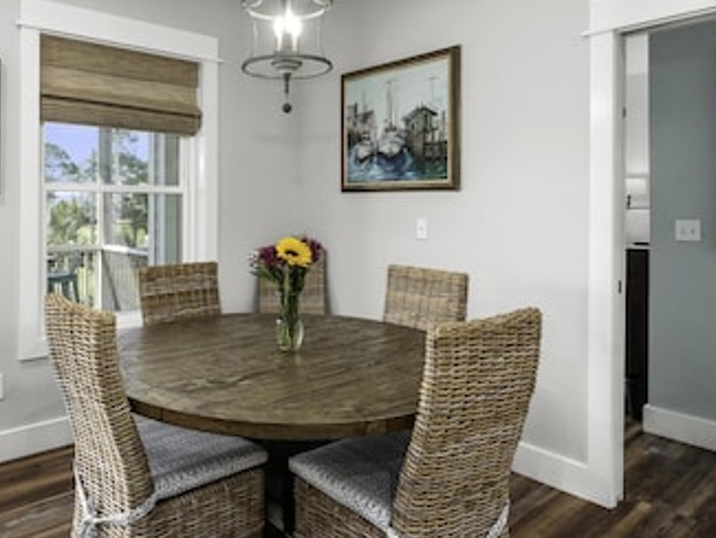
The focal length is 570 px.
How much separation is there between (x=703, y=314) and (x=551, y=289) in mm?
1160

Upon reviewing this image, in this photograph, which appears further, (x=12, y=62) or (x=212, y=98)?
(x=212, y=98)

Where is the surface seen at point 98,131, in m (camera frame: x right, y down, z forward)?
(-1.52, -0.80, 3.04)

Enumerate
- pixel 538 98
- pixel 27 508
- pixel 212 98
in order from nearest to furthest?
pixel 27 508
pixel 538 98
pixel 212 98

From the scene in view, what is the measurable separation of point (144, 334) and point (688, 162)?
3.03m

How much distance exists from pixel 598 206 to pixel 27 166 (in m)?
2.70

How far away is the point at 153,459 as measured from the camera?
5.74 feet

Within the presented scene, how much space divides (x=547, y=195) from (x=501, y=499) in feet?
5.08

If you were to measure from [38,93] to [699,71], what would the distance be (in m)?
3.54

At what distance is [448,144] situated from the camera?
312 cm

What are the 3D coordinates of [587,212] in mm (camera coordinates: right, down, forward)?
(970, -270, 2680)

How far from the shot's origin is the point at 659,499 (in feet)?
9.37

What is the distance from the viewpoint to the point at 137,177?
328cm

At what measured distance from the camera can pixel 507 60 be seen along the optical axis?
9.42ft

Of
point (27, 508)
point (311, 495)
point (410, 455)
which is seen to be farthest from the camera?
point (27, 508)

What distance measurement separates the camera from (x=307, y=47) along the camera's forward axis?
363 centimetres

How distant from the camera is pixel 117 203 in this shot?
322cm

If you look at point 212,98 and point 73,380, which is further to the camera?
point 212,98

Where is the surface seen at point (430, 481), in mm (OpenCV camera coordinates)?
(153, 493, 1475)

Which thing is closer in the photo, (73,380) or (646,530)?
(73,380)

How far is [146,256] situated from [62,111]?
3.39 feet

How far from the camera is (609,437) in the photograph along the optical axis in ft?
8.93

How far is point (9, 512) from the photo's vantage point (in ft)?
7.55
